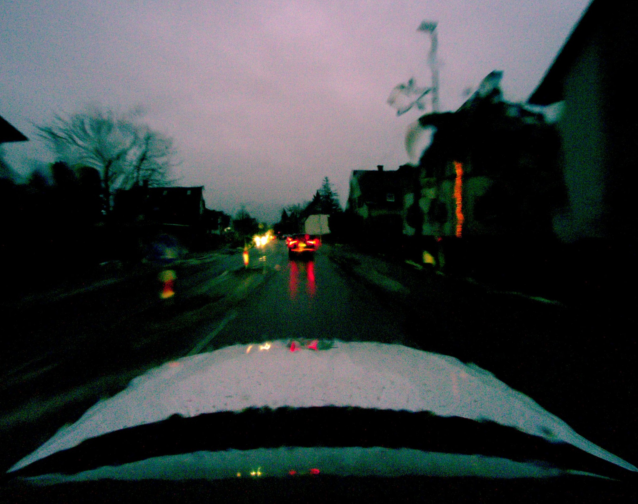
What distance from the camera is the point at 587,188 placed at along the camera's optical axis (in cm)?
968

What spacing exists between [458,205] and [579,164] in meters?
7.36

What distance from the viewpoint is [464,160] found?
17041mm

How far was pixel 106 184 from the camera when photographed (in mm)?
19835

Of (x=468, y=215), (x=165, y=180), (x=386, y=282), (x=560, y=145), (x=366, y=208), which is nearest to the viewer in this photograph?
(x=386, y=282)

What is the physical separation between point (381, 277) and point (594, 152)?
307 inches

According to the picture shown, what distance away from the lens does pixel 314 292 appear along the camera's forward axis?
758 cm

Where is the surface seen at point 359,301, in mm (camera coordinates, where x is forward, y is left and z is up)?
(6784, -895, -1112)

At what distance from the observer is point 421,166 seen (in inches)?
855

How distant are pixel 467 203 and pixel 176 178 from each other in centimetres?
2020

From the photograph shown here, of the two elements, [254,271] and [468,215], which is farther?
[468,215]

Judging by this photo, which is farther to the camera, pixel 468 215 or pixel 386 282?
pixel 468 215

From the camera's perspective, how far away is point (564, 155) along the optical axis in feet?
34.0

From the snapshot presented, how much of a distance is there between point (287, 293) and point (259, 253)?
4.81 meters

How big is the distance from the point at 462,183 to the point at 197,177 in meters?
16.1

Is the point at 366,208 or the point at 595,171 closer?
the point at 595,171

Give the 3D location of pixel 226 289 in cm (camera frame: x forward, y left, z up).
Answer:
(814, 269, -106)

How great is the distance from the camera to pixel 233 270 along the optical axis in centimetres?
1178

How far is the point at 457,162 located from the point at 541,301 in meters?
13.6

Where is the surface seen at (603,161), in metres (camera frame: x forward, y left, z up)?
(9.16, -8.81, 2.79)

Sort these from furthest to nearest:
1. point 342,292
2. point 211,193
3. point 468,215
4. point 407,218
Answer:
point 407,218
point 468,215
point 342,292
point 211,193

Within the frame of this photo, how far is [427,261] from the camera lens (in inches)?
414

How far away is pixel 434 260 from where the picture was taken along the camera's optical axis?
1055 cm
